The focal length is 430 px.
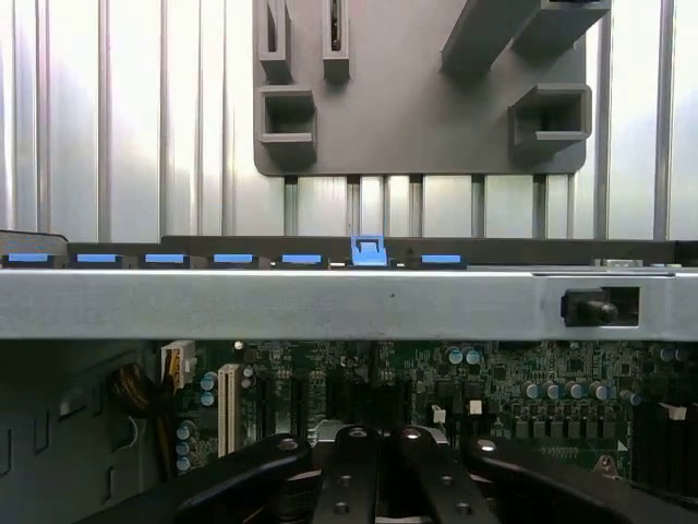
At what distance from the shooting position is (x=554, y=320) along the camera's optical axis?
105 millimetres

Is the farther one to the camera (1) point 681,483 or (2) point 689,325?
(1) point 681,483

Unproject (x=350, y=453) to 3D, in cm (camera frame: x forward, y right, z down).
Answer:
(9.8, 0.1, 4.3)

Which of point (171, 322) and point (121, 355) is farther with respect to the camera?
point (121, 355)

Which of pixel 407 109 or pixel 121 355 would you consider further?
pixel 407 109

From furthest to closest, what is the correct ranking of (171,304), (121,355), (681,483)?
(681,483), (121,355), (171,304)

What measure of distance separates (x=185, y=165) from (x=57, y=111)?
0.283 feet

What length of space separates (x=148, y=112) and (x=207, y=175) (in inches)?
2.09

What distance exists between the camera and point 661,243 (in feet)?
0.848

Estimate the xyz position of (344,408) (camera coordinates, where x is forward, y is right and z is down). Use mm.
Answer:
(253, -2, 83)

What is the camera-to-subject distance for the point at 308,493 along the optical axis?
3.76 inches

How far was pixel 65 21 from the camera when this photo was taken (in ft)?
0.865

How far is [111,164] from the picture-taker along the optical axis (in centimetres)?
26.6

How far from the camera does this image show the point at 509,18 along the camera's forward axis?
8.10 inches

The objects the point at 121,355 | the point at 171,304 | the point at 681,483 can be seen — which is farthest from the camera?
the point at 681,483

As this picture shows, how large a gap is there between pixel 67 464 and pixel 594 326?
195mm

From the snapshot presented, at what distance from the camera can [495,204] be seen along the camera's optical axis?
0.272 m

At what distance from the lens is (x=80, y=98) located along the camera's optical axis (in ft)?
0.869

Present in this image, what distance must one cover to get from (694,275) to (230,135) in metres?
0.243

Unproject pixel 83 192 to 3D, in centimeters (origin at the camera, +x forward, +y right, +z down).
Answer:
(26.6, -16.5, -4.7)

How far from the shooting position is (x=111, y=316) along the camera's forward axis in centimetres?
10.4

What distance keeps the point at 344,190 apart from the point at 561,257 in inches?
5.41

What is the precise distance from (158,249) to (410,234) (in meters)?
0.156
